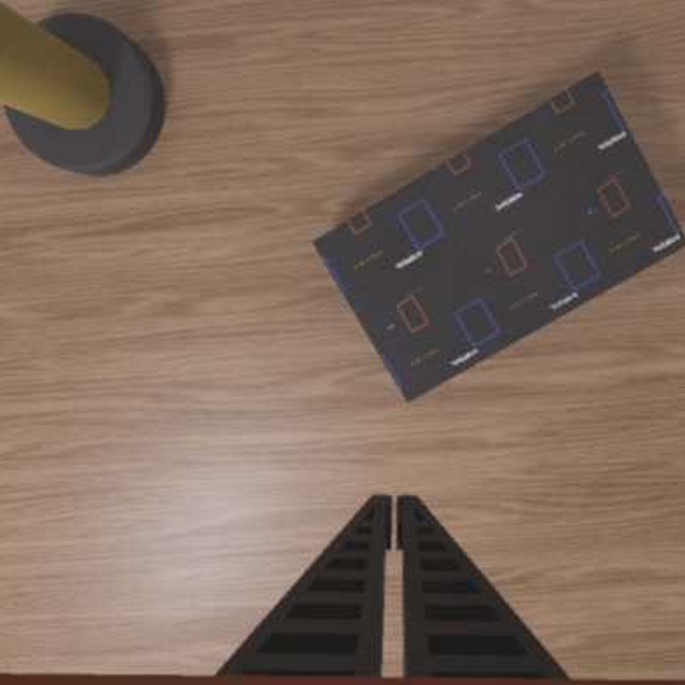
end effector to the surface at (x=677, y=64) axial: 205mm.
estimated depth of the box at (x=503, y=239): 298mm.
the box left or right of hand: Right.
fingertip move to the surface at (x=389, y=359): Left 4mm, up 8mm, forward 173mm.
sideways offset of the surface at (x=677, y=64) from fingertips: Right 169mm.
